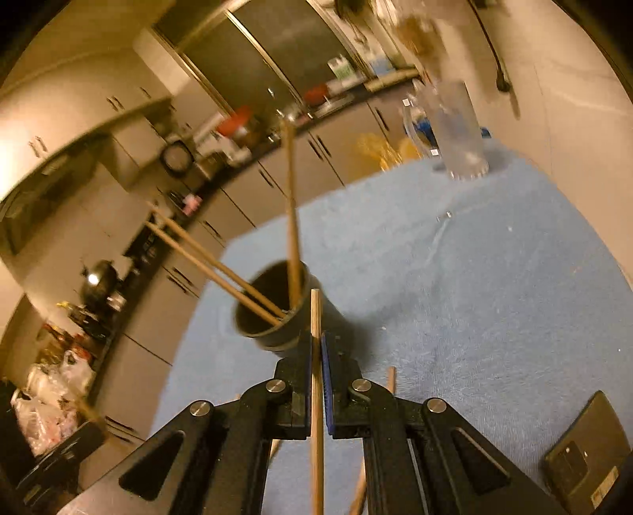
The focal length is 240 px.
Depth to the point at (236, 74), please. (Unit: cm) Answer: 139 cm
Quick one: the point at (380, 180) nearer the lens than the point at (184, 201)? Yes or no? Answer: Yes
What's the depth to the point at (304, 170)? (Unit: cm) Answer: 138 cm
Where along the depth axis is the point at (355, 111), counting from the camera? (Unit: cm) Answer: 107 cm
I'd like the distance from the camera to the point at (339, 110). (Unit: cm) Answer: 108 cm
